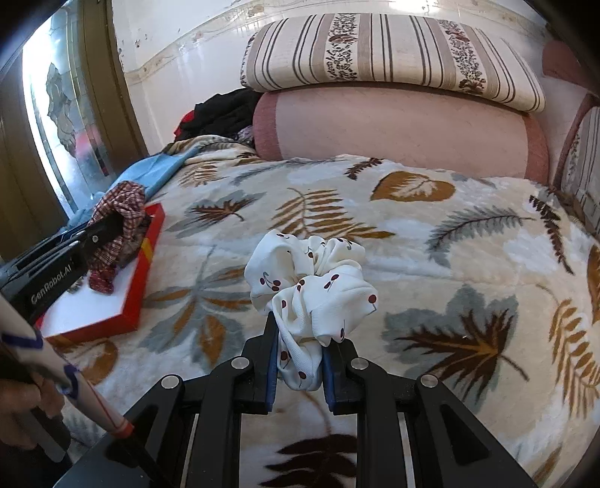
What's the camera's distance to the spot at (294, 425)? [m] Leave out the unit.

0.130

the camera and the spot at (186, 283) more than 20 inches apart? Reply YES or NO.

NO.

